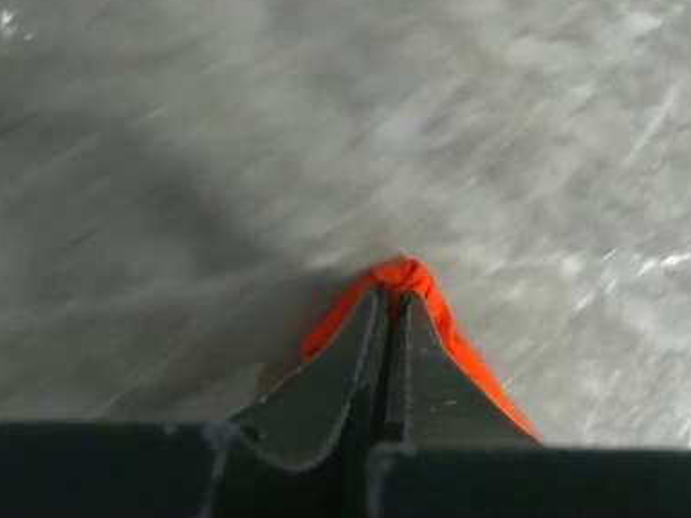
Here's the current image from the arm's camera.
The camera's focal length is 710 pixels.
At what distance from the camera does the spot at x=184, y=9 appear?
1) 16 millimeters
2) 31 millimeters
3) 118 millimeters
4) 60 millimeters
3
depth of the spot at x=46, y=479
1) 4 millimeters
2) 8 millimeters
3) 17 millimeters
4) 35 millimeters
4
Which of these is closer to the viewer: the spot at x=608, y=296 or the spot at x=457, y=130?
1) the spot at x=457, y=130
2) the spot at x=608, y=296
1
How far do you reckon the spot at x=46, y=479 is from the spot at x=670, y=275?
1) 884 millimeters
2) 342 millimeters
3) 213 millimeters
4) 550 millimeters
3
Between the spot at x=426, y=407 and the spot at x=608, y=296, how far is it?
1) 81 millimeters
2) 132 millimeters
2
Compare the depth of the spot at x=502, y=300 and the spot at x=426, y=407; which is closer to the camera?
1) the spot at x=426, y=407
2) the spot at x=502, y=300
1
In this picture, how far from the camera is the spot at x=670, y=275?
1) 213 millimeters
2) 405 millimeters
1
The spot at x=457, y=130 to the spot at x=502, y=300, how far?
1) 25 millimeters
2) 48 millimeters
2
